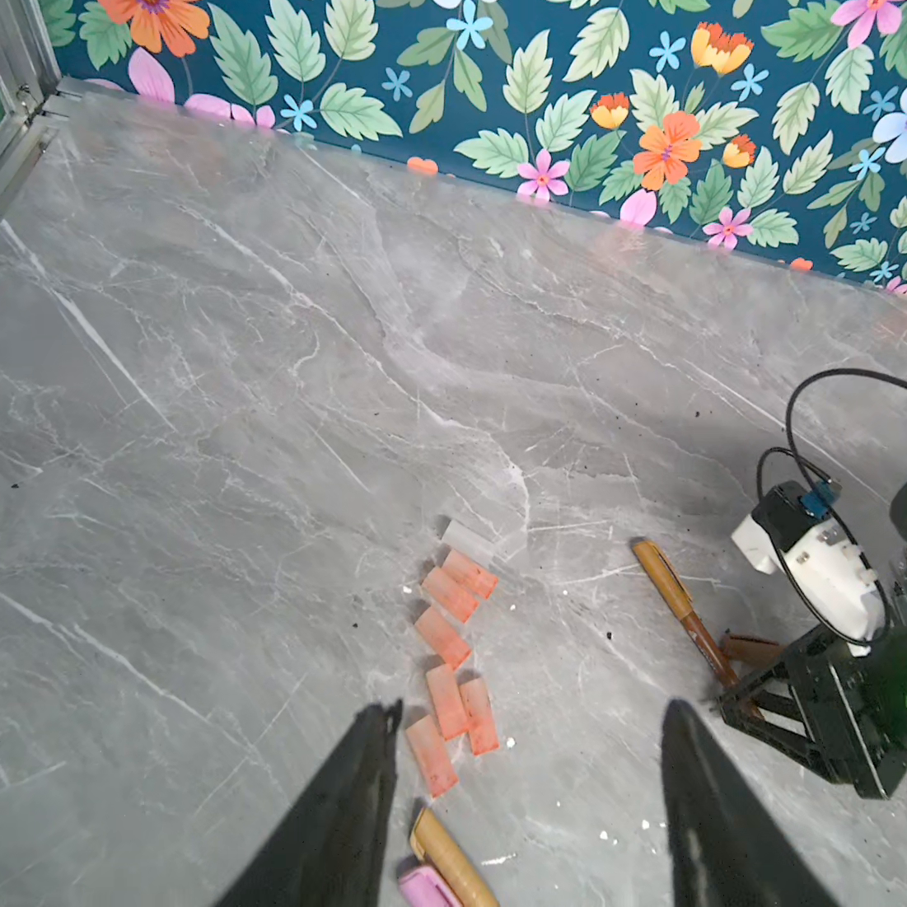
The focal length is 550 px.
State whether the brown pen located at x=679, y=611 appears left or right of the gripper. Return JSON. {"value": "right"}
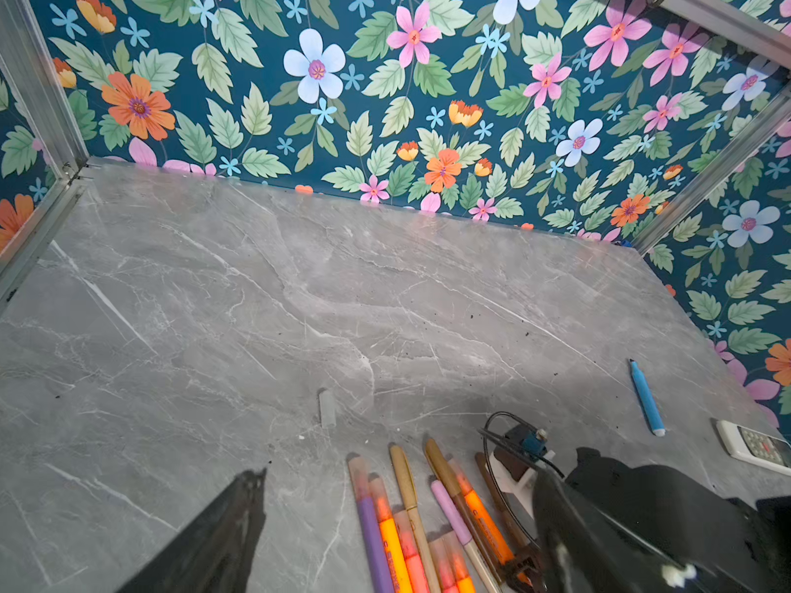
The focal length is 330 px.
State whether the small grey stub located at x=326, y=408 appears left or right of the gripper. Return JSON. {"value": "left"}
